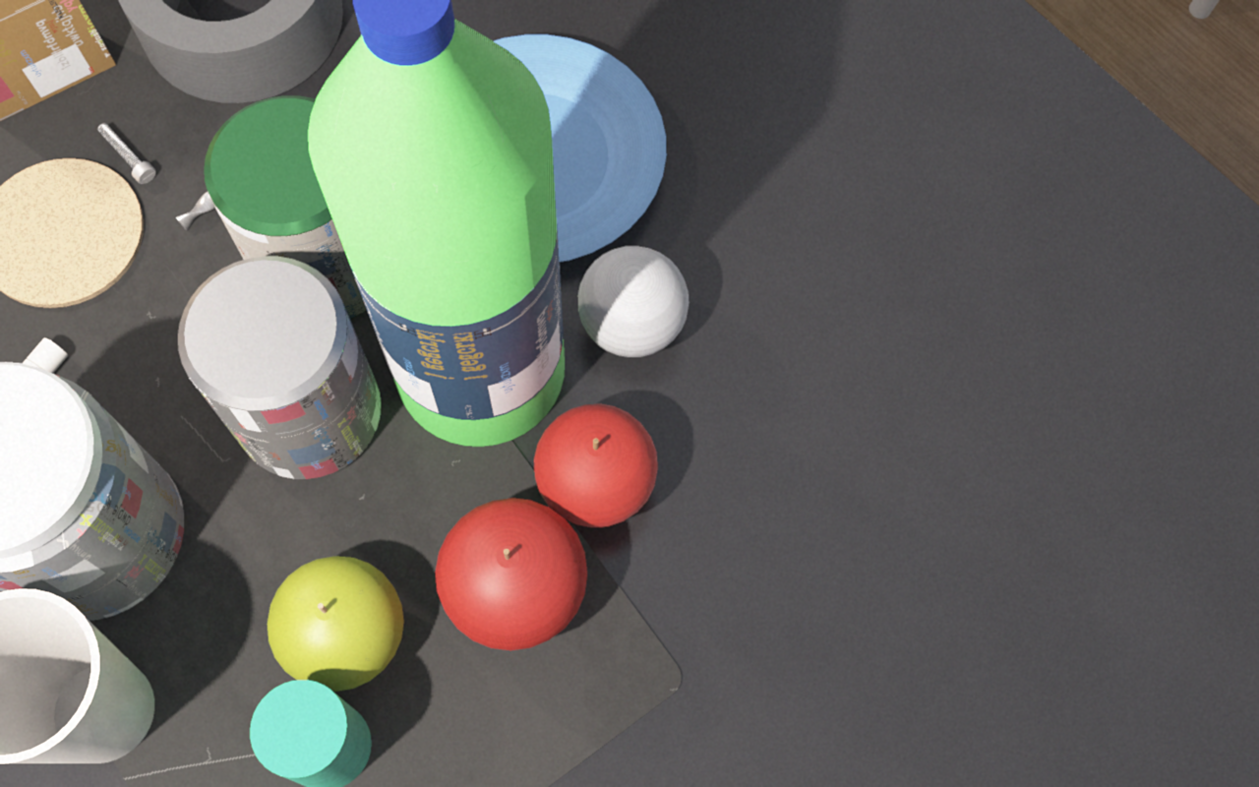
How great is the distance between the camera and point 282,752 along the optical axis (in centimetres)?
57.9

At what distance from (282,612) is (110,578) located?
8.0 cm

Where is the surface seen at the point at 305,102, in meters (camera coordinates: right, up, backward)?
(-0.152, 0.136, -0.642)

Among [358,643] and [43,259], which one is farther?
[43,259]

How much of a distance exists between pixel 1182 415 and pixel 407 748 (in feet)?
1.409

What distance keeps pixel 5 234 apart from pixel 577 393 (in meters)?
0.318

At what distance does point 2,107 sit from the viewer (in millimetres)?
752

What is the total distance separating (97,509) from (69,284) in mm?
197

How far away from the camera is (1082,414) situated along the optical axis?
2.349ft

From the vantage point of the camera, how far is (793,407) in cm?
71.4

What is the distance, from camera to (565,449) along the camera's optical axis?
0.646 m

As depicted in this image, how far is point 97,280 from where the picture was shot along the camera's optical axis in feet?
2.374

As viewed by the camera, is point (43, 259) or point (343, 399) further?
point (43, 259)

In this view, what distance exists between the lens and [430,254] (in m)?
0.495

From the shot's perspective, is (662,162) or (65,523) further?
(662,162)

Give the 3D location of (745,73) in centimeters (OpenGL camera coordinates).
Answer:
(6.6, 18.3, -78.5)

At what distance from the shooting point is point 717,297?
0.735 m
